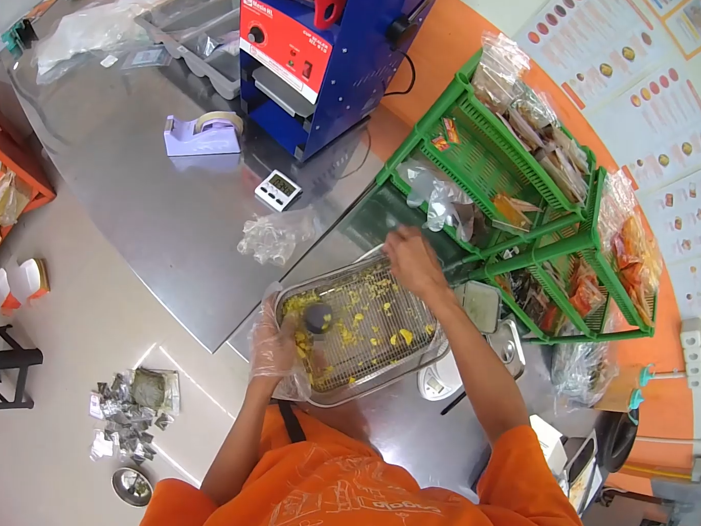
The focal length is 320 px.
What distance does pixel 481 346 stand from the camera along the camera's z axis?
41.9 cm

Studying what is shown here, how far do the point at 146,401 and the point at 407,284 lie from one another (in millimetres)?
1285

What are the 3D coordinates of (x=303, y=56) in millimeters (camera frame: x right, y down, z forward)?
(-61, -298, 381)

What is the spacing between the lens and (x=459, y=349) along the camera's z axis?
0.435 meters

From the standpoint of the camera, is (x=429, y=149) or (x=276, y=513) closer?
(x=276, y=513)

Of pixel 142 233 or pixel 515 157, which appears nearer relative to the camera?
pixel 515 157

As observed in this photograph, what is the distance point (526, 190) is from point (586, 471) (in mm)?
1000

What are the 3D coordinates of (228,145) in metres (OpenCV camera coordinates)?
(-0.243, -0.242, 0.577)

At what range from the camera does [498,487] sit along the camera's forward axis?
0.269 meters

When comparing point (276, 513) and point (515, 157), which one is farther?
point (515, 157)

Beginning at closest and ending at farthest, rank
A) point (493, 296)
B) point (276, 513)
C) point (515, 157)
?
point (276, 513), point (515, 157), point (493, 296)

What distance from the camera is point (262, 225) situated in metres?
0.555

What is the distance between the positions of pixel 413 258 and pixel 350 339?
19.2cm

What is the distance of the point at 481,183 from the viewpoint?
0.569 meters

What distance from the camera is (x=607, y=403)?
26.94 inches

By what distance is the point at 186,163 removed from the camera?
618 mm

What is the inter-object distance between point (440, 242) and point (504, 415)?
1.468 ft

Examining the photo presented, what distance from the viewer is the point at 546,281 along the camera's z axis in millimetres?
520

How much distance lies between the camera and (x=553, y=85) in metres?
0.490

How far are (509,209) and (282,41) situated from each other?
1.555 feet

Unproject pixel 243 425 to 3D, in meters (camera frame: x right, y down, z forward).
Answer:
(-0.148, 0.230, 0.385)

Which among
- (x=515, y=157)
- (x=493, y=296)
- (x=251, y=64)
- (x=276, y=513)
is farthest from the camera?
(x=493, y=296)

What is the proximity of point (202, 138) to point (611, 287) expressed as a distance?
0.811 metres
